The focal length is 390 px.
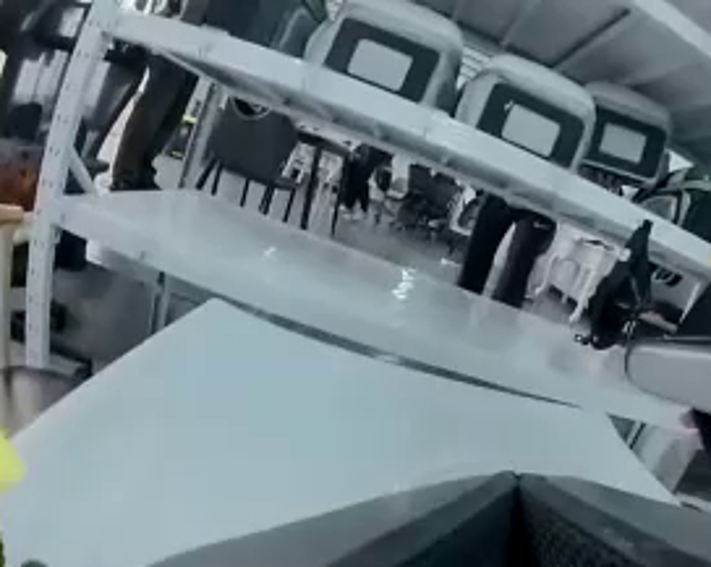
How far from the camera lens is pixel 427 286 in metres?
1.173

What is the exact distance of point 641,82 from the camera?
0.819 m

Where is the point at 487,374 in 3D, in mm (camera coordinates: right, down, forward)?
(255, 186, 745)

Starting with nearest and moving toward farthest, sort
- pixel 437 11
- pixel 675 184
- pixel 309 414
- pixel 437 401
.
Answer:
1. pixel 309 414
2. pixel 437 401
3. pixel 675 184
4. pixel 437 11

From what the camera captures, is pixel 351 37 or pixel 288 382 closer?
pixel 288 382

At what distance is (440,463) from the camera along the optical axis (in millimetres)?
377

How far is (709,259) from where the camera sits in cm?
60.4

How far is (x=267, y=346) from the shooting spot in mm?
531

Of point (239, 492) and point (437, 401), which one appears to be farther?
point (437, 401)

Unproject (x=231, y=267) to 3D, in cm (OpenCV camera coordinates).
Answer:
(-23.1, -2.9, 76.8)

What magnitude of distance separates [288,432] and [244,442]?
45 millimetres

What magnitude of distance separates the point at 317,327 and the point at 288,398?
0.326 meters

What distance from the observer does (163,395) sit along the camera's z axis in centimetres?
37.2

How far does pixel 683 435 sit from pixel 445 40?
1.664 m

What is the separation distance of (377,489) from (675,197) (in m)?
0.976

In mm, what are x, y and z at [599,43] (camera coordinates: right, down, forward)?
(556, -620, 755)

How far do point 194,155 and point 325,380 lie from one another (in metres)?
1.081

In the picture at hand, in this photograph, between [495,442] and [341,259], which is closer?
[495,442]

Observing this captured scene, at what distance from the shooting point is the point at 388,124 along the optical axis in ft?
2.121

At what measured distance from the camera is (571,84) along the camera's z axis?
0.729m

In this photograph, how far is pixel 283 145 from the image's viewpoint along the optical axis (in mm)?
1968

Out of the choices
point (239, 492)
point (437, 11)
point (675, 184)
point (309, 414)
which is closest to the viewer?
point (239, 492)

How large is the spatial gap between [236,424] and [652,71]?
3.738ft
